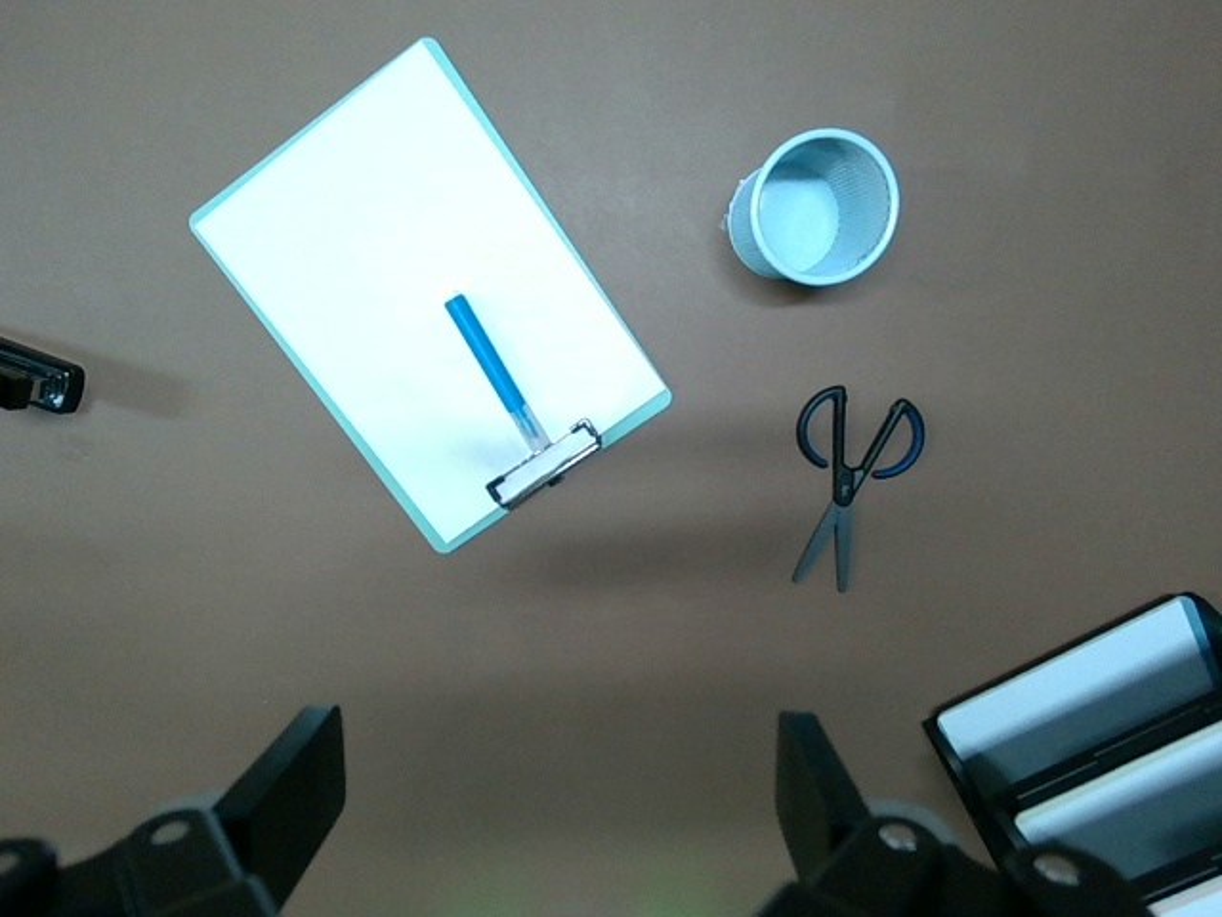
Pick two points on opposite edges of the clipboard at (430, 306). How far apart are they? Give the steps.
Actual span ~ 22.1 cm
Edges: (316, 393), (551, 216)
Apparent span = sqrt((551 - 316)**2 + (393 - 216)**2) = 294 px
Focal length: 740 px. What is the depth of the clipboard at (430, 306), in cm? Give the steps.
Distance = focal length * actual span / apparent span = 740 * 22.1 / 294 = 55.6 cm
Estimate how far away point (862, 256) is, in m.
0.459
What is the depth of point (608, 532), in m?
0.583
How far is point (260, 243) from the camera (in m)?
0.536
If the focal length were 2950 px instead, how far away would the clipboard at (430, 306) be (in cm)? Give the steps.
Distance = focal length * actual span / apparent span = 2950 * 22.1 / 294 = 221.8 cm
